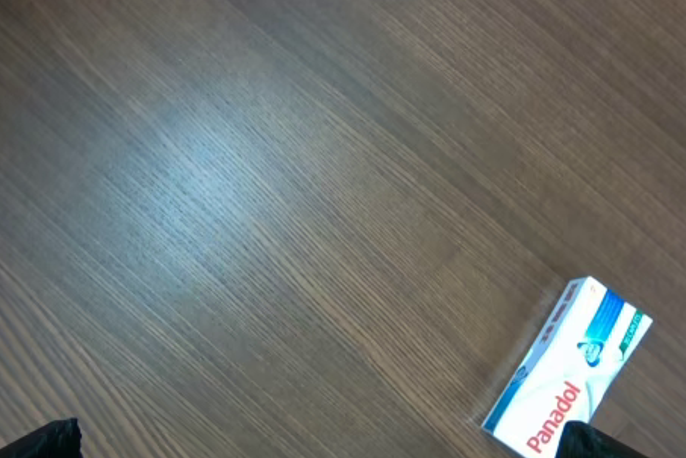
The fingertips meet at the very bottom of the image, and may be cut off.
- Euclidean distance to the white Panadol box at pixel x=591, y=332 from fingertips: 27 centimeters
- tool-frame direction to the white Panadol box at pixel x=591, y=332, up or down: down
